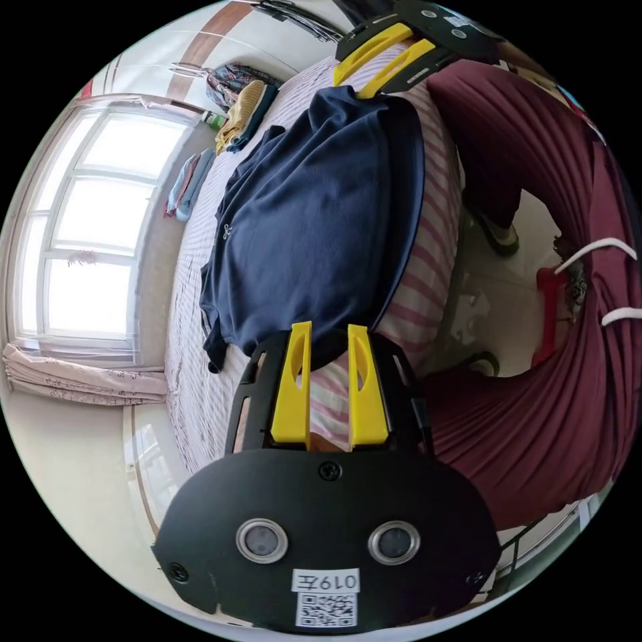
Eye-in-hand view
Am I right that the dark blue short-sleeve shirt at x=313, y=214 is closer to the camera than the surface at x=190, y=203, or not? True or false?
True
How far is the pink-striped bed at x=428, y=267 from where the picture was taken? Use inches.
7.0 in
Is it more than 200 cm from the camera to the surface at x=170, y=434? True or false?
False
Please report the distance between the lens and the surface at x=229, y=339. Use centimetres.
35.0 cm
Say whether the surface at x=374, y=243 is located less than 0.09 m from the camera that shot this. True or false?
False
